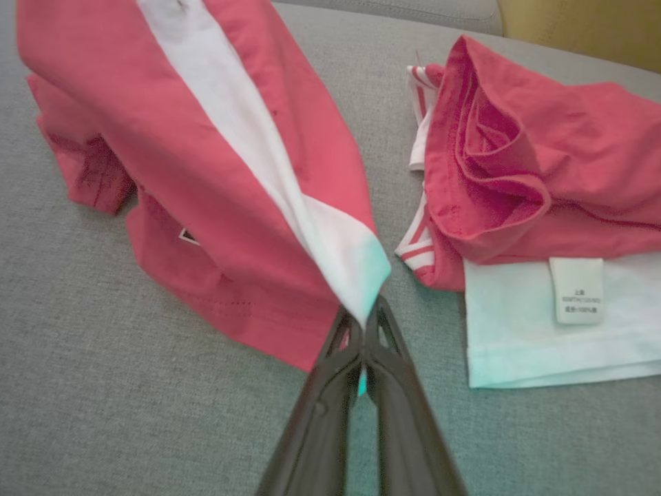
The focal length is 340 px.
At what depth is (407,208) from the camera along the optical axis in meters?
0.184

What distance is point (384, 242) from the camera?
17.4 centimetres

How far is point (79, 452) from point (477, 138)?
0.719 ft

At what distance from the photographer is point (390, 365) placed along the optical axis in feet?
0.237

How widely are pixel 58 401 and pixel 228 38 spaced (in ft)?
0.529

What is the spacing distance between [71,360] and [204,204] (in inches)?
3.89

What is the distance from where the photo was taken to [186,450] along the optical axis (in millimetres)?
135

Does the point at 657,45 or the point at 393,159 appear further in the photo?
the point at 657,45

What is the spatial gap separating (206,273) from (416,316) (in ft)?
0.304

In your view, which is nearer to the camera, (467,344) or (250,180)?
(250,180)

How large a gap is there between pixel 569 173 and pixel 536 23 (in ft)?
1.442

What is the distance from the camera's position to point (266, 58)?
5.15 inches

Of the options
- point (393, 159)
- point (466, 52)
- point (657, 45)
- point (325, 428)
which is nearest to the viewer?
point (325, 428)

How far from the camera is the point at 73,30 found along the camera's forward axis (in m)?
0.117

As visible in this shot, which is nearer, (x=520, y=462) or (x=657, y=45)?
(x=520, y=462)

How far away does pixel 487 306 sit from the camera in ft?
0.488

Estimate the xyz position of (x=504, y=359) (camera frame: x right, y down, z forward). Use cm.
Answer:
(7.4, 4.8, 14.0)

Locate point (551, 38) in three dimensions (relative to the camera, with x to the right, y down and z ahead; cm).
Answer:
(30.3, -28.9, 43.6)

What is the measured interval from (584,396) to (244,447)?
0.468 ft

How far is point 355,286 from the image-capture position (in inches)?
3.65

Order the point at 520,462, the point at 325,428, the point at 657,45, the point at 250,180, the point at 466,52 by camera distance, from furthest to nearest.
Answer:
the point at 657,45
the point at 466,52
the point at 520,462
the point at 250,180
the point at 325,428

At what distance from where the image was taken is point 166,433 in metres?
0.137

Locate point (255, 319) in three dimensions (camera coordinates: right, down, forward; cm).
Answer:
(-2.8, 2.7, 13.2)
